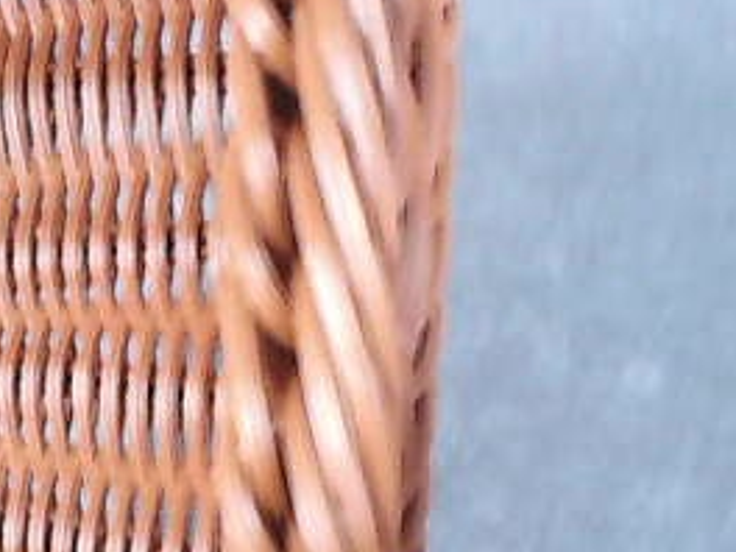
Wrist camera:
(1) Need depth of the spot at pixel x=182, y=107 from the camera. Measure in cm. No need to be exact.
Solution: ~20 centimeters
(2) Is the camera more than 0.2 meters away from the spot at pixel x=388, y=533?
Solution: No
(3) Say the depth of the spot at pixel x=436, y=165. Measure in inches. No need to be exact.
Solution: ~5 inches
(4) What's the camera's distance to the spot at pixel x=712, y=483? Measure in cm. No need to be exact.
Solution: ~33 centimeters
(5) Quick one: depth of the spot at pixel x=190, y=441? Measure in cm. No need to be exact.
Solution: ~19 centimeters
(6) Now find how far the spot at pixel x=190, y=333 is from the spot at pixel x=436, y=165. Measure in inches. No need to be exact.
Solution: ~3 inches
